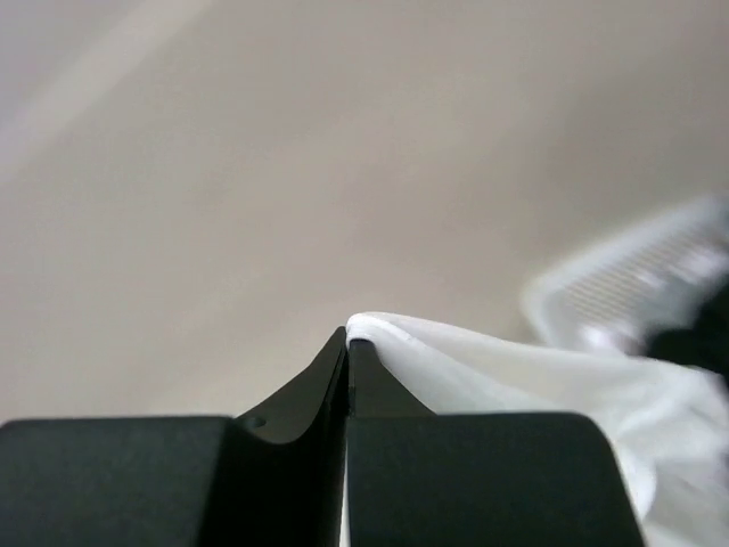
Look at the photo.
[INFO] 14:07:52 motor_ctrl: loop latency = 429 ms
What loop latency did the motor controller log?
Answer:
429 ms
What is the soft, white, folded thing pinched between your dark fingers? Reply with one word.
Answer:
Cloth
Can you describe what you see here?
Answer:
My dark gripper is pinching a piece of white cloth above a blurry beige surface, with a white perforated basket holding white and black things at the right.
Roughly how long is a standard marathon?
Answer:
About 42.2 kilometres
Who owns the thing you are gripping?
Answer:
I can't tell who owns it from a photo.
What's the 3D distance the blurred white perforated basket at pixel column 633, row 279 to the spot at column 308, row 417, in centimeters? Roughly is fine. Say it as you would aloud.
Answer:
fifty-three centimetres
The spot at column 429, row 429 vs the spot at column 457, row 223: is the first one farther from the camera? Yes or no?
Answer:
no
